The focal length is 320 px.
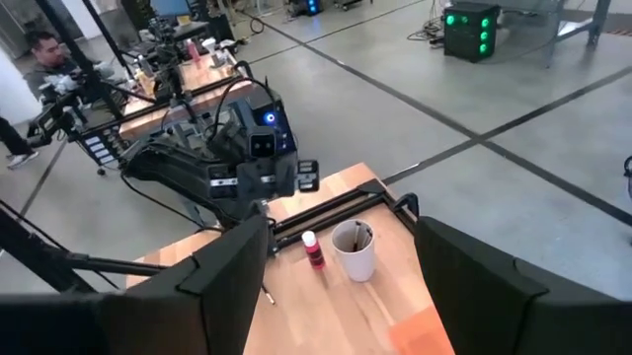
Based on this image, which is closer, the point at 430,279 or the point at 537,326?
the point at 537,326

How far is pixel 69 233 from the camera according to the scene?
2.553 m

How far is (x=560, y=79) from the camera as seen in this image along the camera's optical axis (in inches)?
103.88

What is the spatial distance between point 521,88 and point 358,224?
273.4cm

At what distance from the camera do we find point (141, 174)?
69.6cm

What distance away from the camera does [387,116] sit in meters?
2.803

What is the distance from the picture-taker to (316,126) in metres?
2.969

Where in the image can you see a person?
(44,54)

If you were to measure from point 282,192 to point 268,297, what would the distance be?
1.081 feet

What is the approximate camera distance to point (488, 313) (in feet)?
0.227

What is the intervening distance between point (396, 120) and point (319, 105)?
0.896m

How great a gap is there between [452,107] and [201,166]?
2.515 metres

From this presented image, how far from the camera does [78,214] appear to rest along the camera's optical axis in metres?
2.728

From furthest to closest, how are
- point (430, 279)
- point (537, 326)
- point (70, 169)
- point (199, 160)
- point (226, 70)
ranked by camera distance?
point (70, 169)
point (226, 70)
point (199, 160)
point (430, 279)
point (537, 326)

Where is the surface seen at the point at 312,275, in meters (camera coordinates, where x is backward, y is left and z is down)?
(-0.729, 0.004, 0.229)

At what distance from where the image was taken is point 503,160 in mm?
2066

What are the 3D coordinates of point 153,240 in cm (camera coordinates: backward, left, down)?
(-224.3, 112.9, 45.8)

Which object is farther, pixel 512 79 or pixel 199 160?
pixel 512 79
